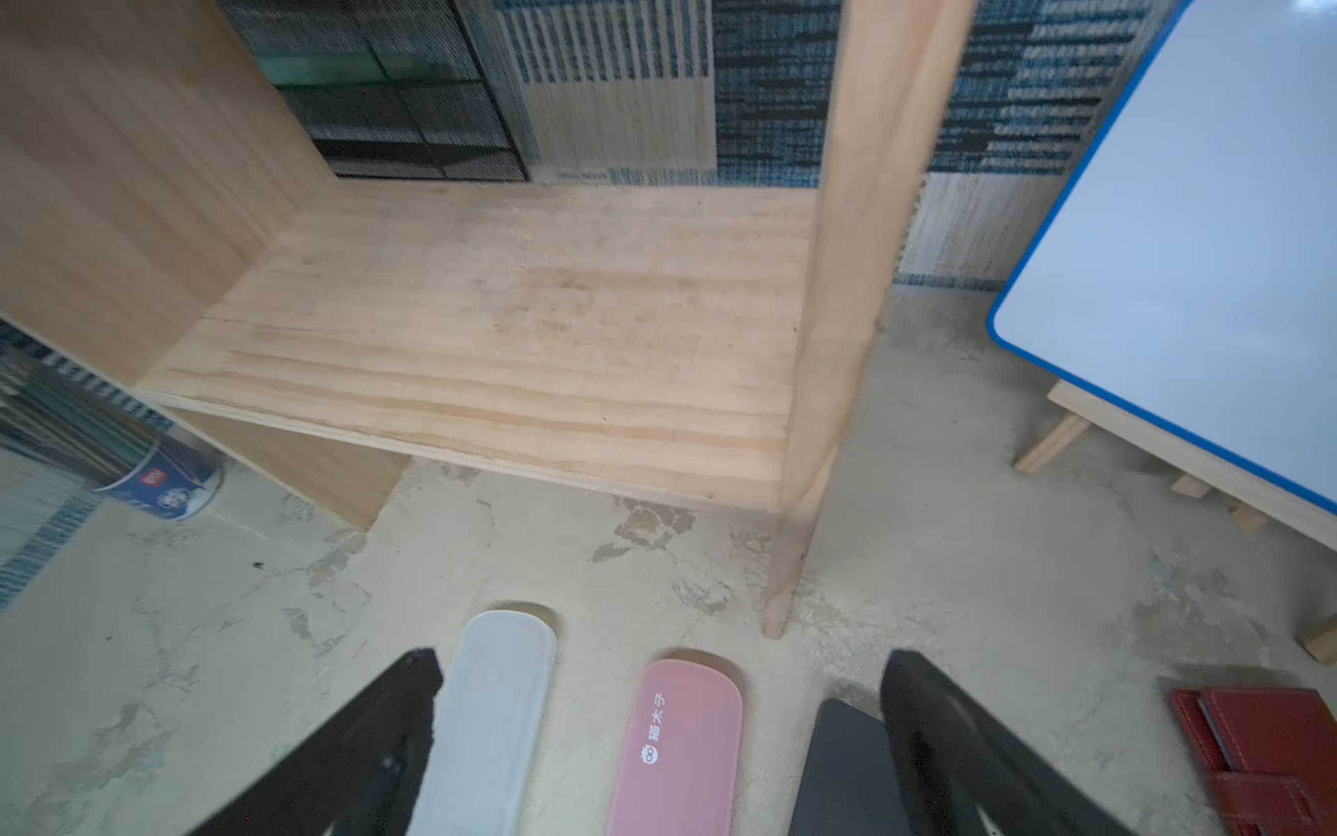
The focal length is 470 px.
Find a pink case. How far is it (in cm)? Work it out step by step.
Pixel: (684, 729)
Edge pixels: (624, 745), (737, 759)
Size in the image = sqrt((737 - 624)^2 + (759 - 745)^2) = 114 px
Physical size: about 7.9 cm
Depth = focal length * physical size / size in the image = 470 * 7.9 / 114 = 32.6 cm
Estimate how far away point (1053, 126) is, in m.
0.41
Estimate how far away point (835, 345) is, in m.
0.10
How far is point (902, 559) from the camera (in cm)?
37.2
